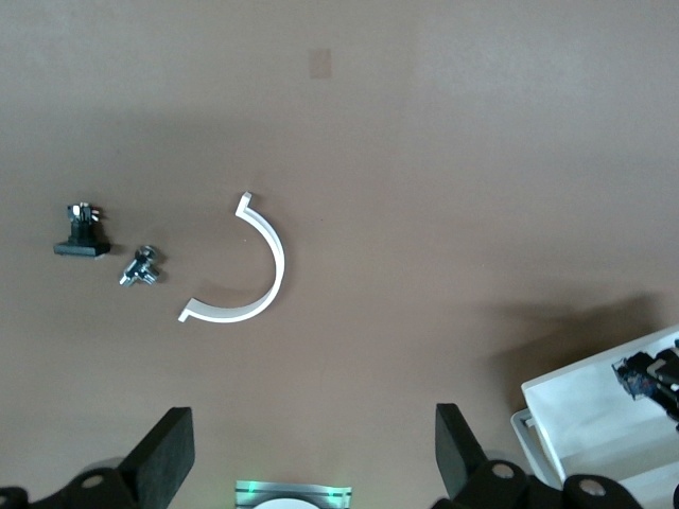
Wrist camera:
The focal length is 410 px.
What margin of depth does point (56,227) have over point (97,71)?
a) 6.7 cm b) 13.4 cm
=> a
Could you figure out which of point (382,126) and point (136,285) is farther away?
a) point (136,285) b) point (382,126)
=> a
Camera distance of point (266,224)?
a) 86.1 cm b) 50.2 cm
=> b
